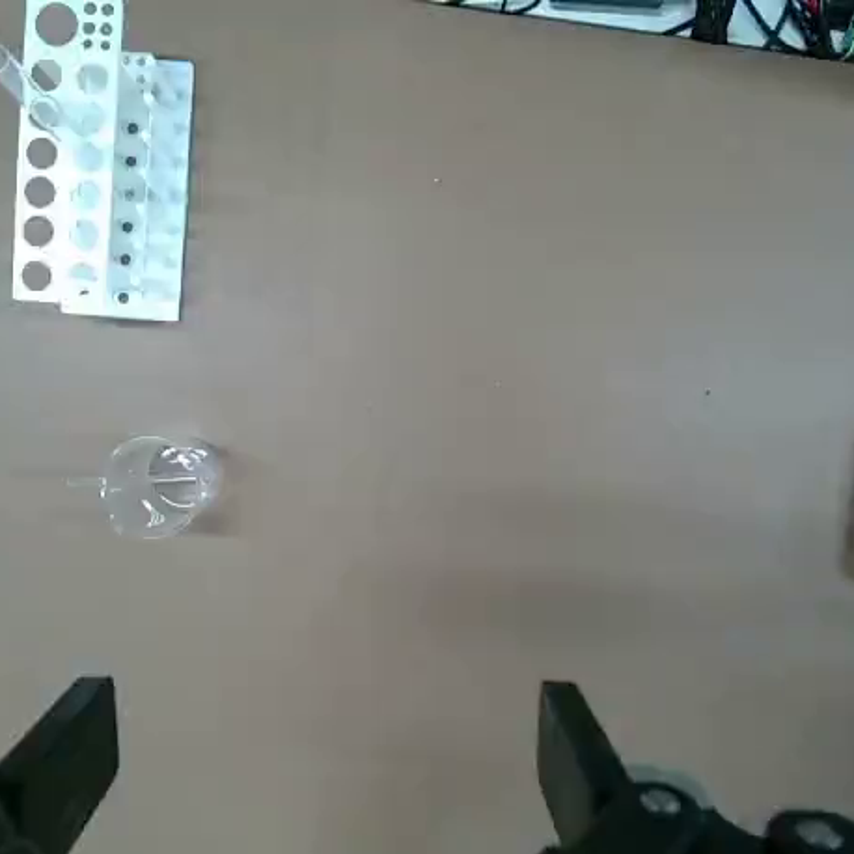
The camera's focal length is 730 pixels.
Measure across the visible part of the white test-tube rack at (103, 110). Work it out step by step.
True size: about 14.2 cm
Edge pixels: (17, 160), (189, 160)
Apparent size = 189 - 17 = 172 px
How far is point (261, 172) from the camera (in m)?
0.620
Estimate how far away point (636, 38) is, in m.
0.616
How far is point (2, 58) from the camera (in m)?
0.485
